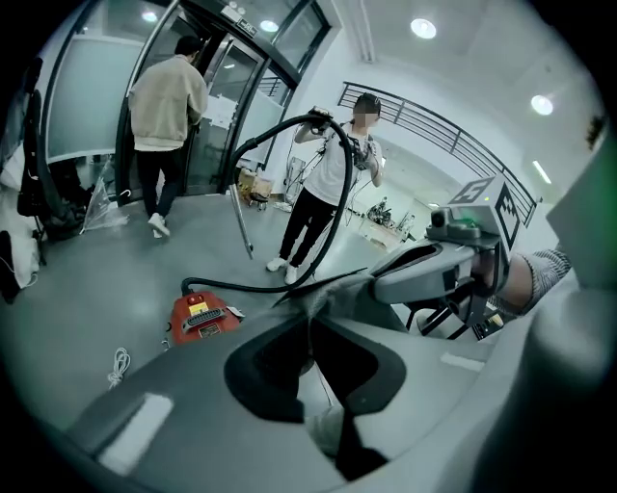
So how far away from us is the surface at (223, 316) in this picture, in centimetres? About 43.5 cm from the camera.
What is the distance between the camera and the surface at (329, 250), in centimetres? Maybe 229.1 cm.
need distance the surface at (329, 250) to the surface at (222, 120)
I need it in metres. Close to 2.706 m.
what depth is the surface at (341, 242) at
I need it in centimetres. Maybe 283.8 cm.
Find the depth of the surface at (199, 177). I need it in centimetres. The camera is 187.1 cm from the surface at (199, 177).
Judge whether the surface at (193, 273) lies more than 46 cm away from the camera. yes
